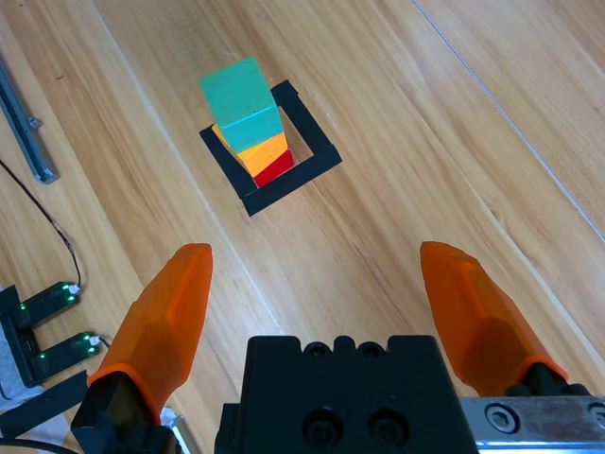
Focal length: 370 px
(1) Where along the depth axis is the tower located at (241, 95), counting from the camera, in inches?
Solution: About 9.4 inches.
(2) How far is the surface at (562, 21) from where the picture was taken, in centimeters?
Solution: Around 36.1 centimeters.
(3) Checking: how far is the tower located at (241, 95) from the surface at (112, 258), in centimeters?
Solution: My estimate is 21.3 centimeters.
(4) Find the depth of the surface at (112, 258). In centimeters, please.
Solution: It's roughly 35.1 centimeters from the lens.
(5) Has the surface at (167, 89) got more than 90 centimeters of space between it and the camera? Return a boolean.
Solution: False
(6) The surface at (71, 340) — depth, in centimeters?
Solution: It's about 32.8 centimeters away.
